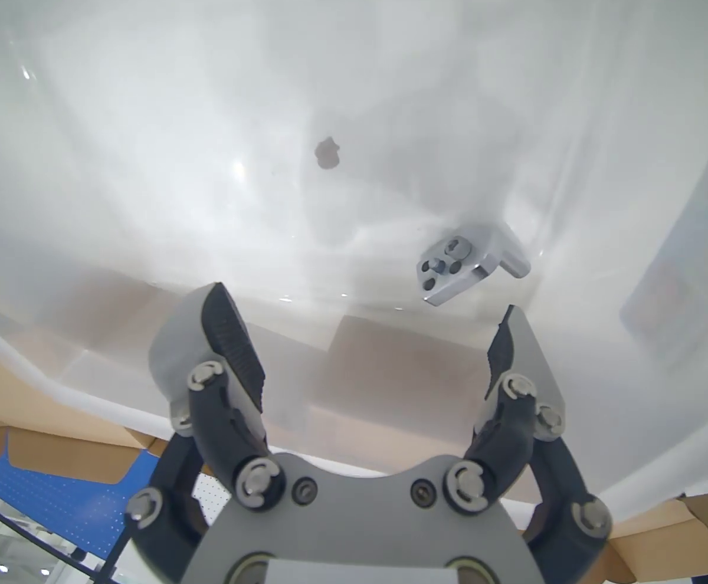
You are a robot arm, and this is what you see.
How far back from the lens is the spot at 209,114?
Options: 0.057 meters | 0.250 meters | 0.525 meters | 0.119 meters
0.119 meters
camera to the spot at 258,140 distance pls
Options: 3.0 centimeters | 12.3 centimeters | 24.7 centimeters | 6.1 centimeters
12.3 centimeters
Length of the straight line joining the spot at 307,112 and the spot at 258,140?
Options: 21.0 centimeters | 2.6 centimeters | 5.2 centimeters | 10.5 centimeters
2.6 centimeters
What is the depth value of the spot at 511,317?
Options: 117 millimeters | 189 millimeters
117 millimeters
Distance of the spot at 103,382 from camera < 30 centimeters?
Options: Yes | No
Yes
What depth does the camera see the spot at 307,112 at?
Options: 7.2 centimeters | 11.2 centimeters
11.2 centimeters
